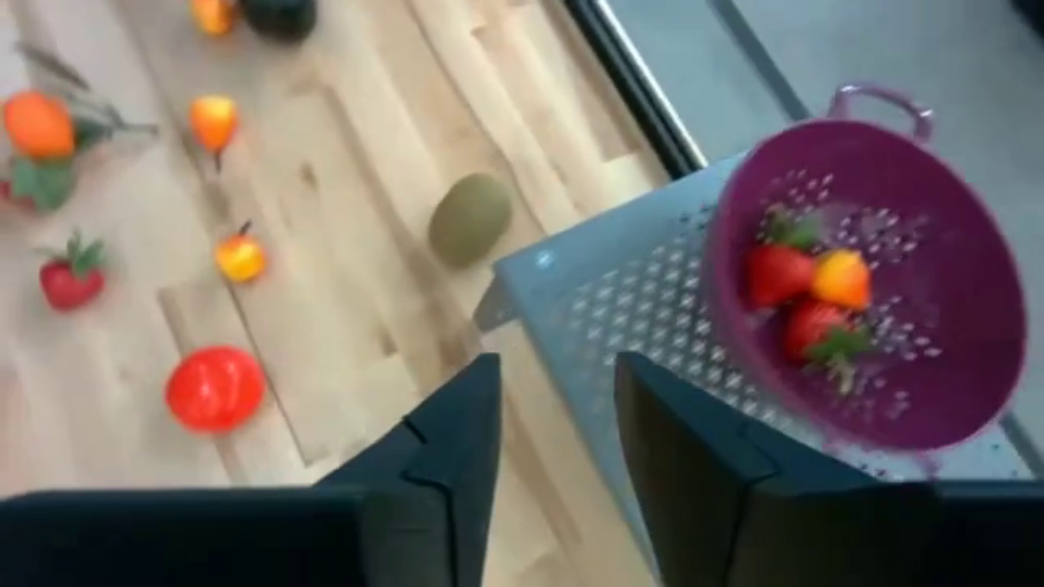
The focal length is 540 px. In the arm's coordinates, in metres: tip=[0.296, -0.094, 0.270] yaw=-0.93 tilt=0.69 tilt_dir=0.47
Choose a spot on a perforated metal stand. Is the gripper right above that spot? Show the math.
Perforated metal stand: at (628, 310)
Spot straight below the gripper: (479, 439)
Gap right in the picture ≈ 0.068 m
Gap up in the picture ≈ 0.059 m
Picture right, in the arm's axes = (cos(yaw), sin(yaw)) = (cos(-0.93), sin(-0.93)) = (0.598, -0.802)
Picture up, in the arm's axes = (-sin(yaw), cos(yaw)) = (0.802, 0.598)
Move = gap right * picture right + gap up * picture up = 0.068 * (0.598, -0.802) + 0.059 * (0.802, 0.598) = (0.088, -0.019) m
Target = tip + move = (0.296, -0.094) + (0.088, -0.019) = (0.384, -0.113) m
Distance to move = sqrt(0.088^2 + (-0.019)^2) = 0.090 m
Lined up (within 0.02 m)? 0.090 >= 0.02, so no
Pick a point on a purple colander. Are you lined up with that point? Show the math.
Purple colander: at (922, 268)
Spot straight below the gripper: (479, 439)
Gap right in the picture ≈ 0.219 m
Gap up in the picture ≈ 0.079 m
Picture right, in the arm's axes = (cos(yaw), sin(yaw)) = (cos(-0.93), sin(-0.93)) = (0.598, -0.802)
Picture up, in the arm's axes = (-sin(yaw), cos(yaw)) = (0.802, 0.598)
Move = gap right * picture right + gap up * picture up = 0.219 * (0.598, -0.802) + 0.079 * (0.802, 0.598) = (0.194, -0.128) m
Target = tip + move = (0.296, -0.094) + (0.194, -0.128) = (0.490, -0.222) m
Distance to move = sqrt(0.194^2 + (-0.128)^2) = 0.232 m
Lined up (within 0.02 m)? 0.232 >= 0.02, so no
